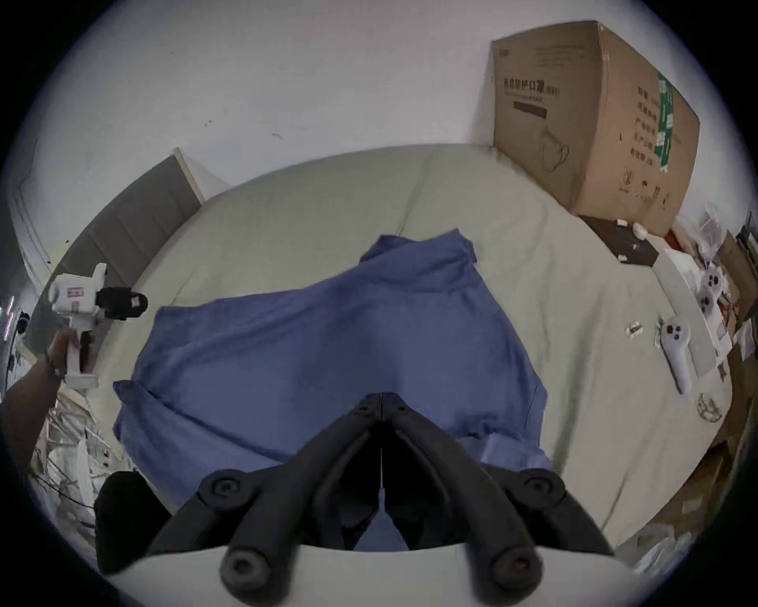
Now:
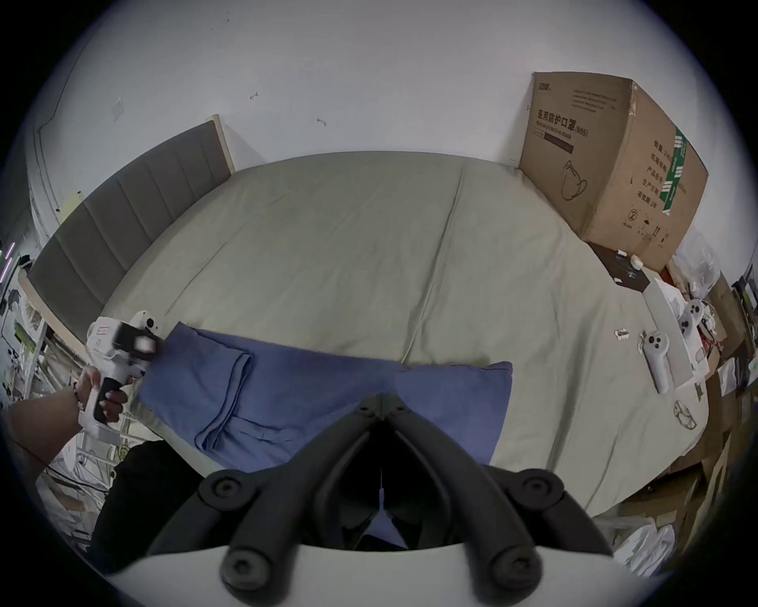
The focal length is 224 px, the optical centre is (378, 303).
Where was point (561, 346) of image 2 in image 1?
[554, 367]
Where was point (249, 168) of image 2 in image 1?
[217, 195]
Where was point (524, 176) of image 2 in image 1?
[499, 153]
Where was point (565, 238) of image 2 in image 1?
[552, 217]
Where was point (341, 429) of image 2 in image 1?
on the gripper
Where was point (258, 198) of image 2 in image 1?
[218, 228]
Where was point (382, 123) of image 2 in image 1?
[339, 124]
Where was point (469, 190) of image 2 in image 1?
[434, 179]
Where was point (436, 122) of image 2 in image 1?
[396, 113]
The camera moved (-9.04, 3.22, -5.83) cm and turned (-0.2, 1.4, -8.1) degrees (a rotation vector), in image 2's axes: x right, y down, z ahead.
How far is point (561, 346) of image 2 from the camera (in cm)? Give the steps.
Match in image 1: (554, 367)
Lens distortion: too large to triangulate
Depth by eye ≈ 25.1 cm
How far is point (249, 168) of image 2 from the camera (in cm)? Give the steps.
Match in image 1: (217, 195)
Lens distortion: too large to triangulate
Depth by eye ≈ 95.2 cm
